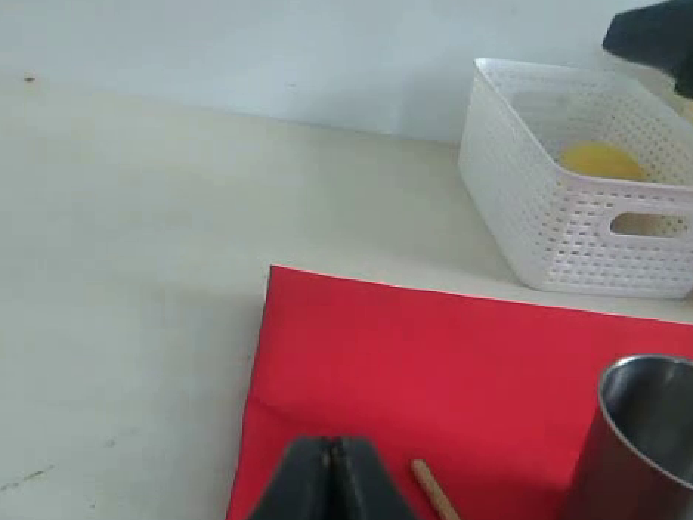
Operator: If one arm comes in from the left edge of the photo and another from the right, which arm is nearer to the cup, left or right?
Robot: Right.
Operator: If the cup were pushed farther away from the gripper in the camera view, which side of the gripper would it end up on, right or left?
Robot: Right.
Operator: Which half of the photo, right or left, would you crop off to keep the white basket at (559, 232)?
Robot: Left.
